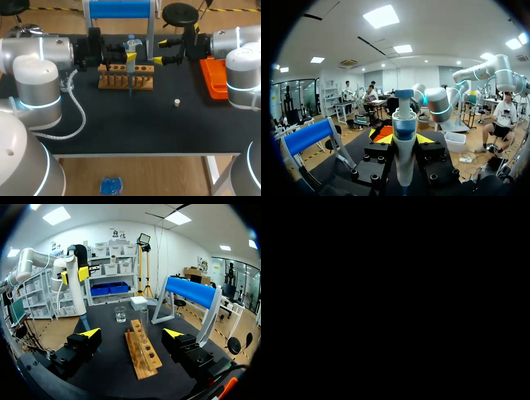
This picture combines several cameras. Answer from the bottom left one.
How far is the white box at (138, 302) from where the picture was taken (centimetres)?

64 centimetres

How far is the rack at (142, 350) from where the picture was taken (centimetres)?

22 centimetres

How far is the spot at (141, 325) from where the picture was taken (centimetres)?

23 centimetres

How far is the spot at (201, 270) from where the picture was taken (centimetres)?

312 centimetres

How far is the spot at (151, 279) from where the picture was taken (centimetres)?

262 centimetres

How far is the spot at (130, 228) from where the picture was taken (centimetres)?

190 centimetres

